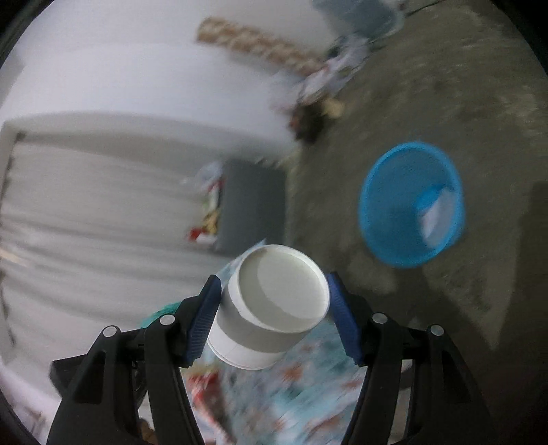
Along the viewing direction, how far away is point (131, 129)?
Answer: The estimated depth of point (131, 129) from the camera is 104 cm.
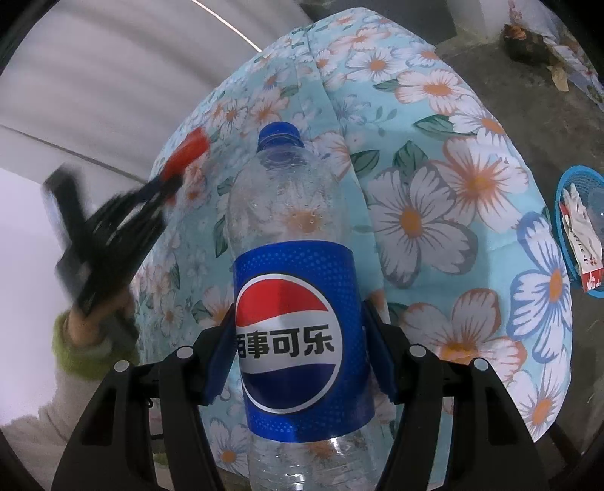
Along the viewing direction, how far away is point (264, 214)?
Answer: The estimated depth of point (264, 214) from the camera is 10 cm.
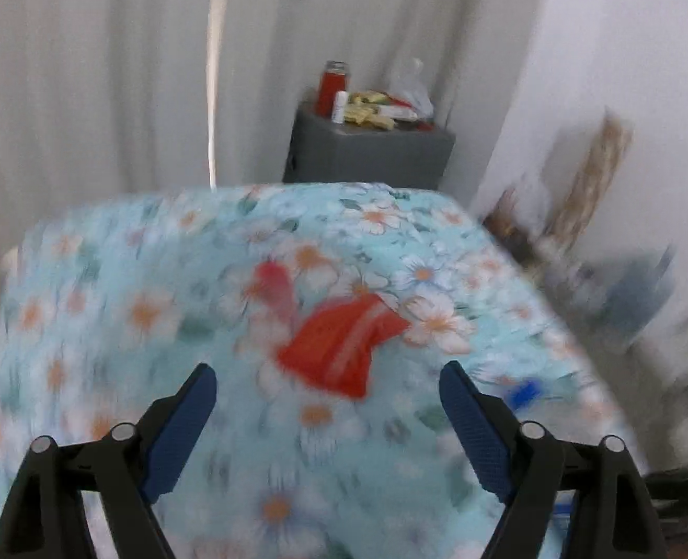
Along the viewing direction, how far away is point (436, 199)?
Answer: The estimated depth of point (436, 199) from the camera is 46 cm.
